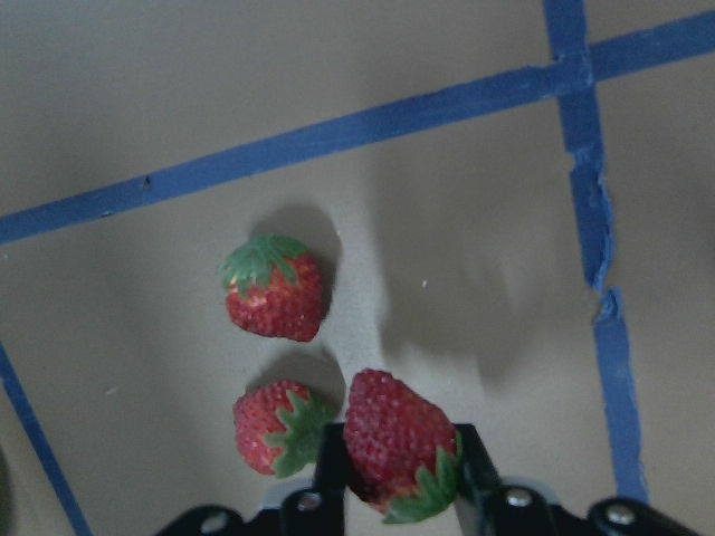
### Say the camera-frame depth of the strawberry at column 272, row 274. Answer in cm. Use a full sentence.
The distance from the camera to the strawberry at column 272, row 274 is 15.1 cm.

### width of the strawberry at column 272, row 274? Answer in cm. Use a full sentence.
The breadth of the strawberry at column 272, row 274 is about 2.9 cm.

